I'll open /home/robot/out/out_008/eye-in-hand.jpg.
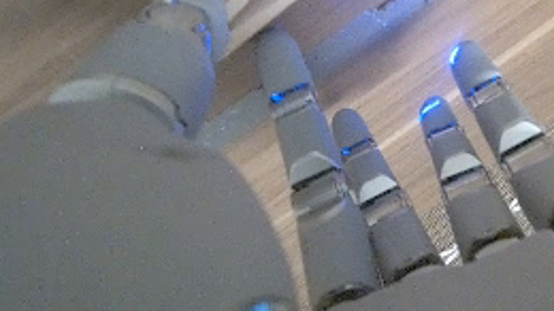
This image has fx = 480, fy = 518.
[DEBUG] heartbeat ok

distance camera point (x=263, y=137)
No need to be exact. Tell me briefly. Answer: The camera is separated from point (x=263, y=137) by 216 mm.
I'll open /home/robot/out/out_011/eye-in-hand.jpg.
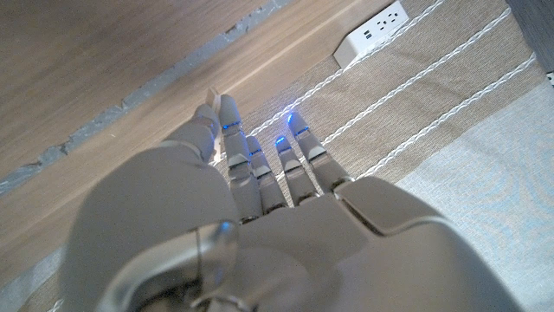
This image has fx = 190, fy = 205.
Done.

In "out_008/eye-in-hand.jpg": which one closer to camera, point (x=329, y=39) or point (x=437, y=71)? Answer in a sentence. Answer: From the camera's viewpoint, the closer of point (x=329, y=39) and point (x=437, y=71) is point (x=329, y=39).
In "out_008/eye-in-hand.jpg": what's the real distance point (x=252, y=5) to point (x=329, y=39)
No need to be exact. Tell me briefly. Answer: Straight-line distance, point (x=252, y=5) to point (x=329, y=39): 49 mm.
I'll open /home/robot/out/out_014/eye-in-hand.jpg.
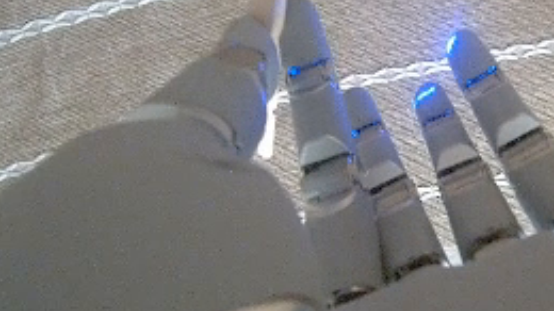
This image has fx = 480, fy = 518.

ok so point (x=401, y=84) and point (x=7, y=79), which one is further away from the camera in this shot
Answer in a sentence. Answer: Between point (x=401, y=84) and point (x=7, y=79), the one lying at greater depth is point (x=7, y=79).
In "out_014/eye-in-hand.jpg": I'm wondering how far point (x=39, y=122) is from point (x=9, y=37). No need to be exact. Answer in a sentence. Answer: A string stretched from point (x=9, y=37) to point (x=39, y=122) would measure 72 mm.
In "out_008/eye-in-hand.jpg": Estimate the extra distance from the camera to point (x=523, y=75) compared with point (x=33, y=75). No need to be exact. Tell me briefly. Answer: The extra depth of point (x=523, y=75) over point (x=33, y=75) is 154 mm.
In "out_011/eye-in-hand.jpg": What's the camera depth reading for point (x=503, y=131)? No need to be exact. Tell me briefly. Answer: Looking through the camera, point (x=503, y=131) is about 437 mm away.
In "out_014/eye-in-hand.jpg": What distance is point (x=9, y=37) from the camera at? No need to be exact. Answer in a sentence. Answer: From where the picture was taken, point (x=9, y=37) is about 503 mm away.
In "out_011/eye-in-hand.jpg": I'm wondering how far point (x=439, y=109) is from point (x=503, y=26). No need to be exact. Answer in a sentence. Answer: The actual distance between point (x=503, y=26) and point (x=439, y=109) is close to 225 mm.
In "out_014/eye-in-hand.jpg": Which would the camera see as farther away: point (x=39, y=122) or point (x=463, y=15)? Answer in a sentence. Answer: Looking at point (x=39, y=122) and point (x=463, y=15), the one further back is point (x=39, y=122).
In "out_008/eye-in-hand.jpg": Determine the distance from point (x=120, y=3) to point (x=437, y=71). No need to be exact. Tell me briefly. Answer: From point (x=120, y=3) to point (x=437, y=71) it is 168 mm.
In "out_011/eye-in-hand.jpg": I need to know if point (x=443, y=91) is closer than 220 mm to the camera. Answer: No.
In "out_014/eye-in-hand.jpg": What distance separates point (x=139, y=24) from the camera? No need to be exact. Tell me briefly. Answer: Point (x=139, y=24) sits 470 mm from the camera.
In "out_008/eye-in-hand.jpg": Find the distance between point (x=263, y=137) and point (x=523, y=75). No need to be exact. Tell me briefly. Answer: The estimated distance from point (x=523, y=75) to point (x=263, y=137) is 208 mm.
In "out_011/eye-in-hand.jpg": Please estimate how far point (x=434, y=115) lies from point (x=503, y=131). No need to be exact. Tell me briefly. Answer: The distance of point (x=434, y=115) from point (x=503, y=131) is about 153 mm.
